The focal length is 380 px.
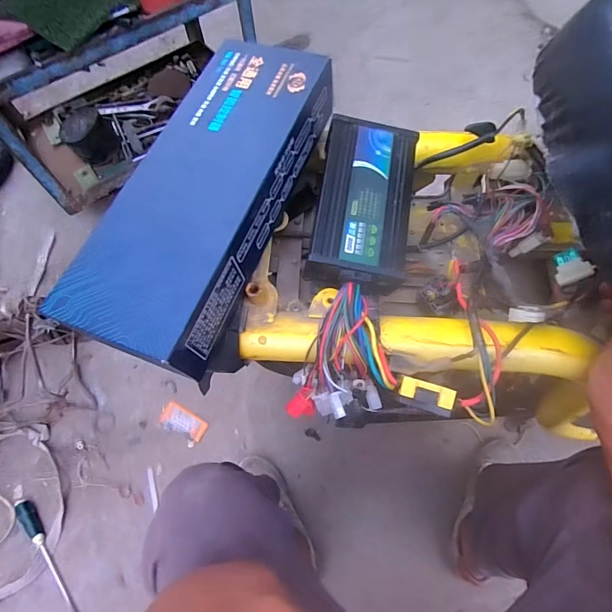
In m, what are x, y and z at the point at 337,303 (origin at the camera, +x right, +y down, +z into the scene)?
(0.027, -0.002, 0.327)

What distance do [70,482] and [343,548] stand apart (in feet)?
1.950

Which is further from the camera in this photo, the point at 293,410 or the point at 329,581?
the point at 329,581

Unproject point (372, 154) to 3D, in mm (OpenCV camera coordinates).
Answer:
(61, -140, 353)

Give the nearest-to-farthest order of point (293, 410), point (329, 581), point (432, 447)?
point (293, 410), point (329, 581), point (432, 447)

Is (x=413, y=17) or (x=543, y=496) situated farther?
(x=413, y=17)

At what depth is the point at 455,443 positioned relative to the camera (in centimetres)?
80.9

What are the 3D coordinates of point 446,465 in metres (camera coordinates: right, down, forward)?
(0.292, 0.332, 0.797)

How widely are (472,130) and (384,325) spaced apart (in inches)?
8.91

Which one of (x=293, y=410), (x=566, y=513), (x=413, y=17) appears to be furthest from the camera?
(x=413, y=17)

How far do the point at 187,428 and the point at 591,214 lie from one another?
0.846 meters

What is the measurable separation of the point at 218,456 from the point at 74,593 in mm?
362

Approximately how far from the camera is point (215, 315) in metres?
0.284

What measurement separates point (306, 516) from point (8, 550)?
60.7 cm

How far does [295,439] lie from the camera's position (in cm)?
84.2

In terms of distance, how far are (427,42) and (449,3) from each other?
5.57 inches

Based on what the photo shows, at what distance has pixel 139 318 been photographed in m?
0.260

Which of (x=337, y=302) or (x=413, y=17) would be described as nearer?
(x=337, y=302)

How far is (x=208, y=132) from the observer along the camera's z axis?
0.322 m

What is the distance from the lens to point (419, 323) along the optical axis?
332 mm

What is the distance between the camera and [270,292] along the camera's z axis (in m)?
0.342

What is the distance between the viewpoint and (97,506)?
0.806 metres

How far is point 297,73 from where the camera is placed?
0.335m
